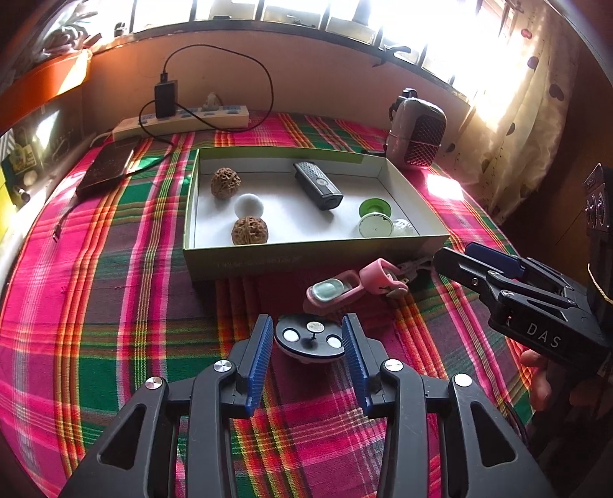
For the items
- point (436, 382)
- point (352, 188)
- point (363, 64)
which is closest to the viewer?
point (436, 382)

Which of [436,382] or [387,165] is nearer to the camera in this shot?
[436,382]

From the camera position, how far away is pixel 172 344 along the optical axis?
0.416ft

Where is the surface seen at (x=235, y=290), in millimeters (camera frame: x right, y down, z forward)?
(-51, 21, 162)

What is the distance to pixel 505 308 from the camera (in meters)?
0.08

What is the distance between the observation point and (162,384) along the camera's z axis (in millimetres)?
61

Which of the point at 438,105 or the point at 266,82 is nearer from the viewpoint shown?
the point at 266,82

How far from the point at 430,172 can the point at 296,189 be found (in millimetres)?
339

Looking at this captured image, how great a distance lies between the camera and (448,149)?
63.9 cm

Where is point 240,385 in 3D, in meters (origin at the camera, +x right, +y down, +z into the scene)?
(-0.023, 0.043, 0.071)

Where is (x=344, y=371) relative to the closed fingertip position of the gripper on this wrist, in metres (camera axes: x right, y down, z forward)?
(0.025, 0.038, 0.011)

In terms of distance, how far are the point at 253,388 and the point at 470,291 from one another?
0.809 ft

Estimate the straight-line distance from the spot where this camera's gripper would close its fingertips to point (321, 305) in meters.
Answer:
0.02

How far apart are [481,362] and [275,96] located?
0.58 meters

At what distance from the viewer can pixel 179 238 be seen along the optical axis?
0.18 m

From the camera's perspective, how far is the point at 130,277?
14.7 cm

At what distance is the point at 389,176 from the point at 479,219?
0.706 feet

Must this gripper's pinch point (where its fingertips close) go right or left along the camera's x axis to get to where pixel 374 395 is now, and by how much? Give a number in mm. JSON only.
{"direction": "right", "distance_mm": 23}

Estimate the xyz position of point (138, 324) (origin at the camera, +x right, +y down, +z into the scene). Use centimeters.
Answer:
(-11.5, 4.4, 12.8)

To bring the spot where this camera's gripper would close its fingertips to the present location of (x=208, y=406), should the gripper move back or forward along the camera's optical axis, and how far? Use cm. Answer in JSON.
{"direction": "back", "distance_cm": 7.5}

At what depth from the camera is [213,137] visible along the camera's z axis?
0.31 m

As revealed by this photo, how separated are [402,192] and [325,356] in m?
0.23

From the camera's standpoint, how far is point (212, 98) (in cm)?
33.3

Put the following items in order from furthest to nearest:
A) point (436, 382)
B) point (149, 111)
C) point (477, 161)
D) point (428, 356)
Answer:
point (477, 161) > point (149, 111) > point (428, 356) > point (436, 382)

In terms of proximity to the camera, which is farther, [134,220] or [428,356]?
[134,220]

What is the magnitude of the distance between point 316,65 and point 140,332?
558 millimetres

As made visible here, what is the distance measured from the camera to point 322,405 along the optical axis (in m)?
0.12
